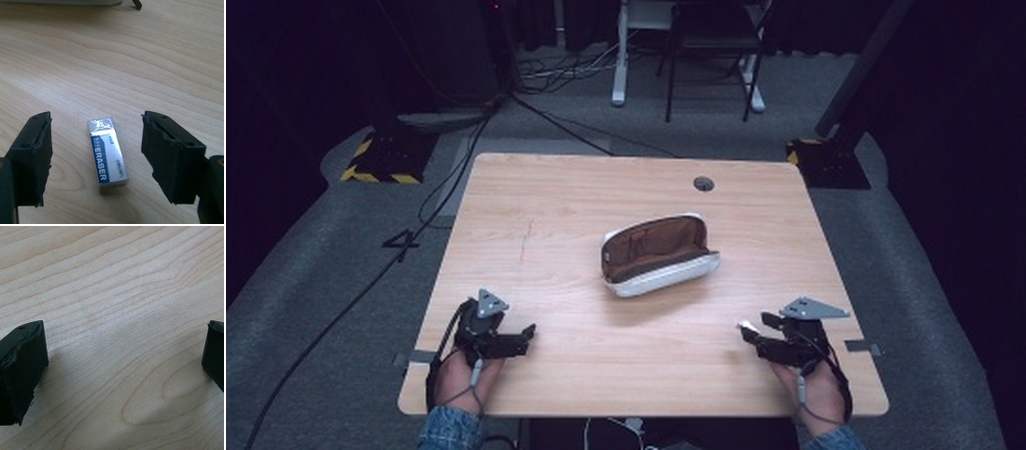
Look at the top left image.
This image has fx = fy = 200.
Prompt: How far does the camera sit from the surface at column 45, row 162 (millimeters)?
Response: 80 millimeters.

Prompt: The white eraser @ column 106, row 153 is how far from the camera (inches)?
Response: 4.9 inches.

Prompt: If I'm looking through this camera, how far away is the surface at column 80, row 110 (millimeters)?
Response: 153 millimeters.

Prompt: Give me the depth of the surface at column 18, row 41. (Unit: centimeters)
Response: 18.7 centimeters.

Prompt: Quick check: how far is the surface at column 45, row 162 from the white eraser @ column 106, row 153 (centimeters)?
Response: 5.1 centimeters.

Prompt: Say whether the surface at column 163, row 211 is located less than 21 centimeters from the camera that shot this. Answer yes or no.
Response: Yes.

